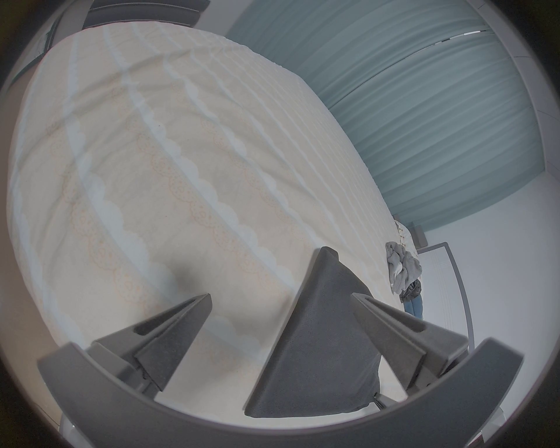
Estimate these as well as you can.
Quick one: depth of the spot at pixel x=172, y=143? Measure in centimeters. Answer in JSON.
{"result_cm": 11.8}
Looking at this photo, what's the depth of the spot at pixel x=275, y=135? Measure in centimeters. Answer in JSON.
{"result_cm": 24.9}
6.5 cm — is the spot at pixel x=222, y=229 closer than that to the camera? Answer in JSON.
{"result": false}
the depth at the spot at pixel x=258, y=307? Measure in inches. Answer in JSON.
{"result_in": 4.8}
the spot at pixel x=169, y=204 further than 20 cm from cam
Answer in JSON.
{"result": false}
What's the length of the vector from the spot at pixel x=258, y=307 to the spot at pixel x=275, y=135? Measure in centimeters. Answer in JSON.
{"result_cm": 26.5}
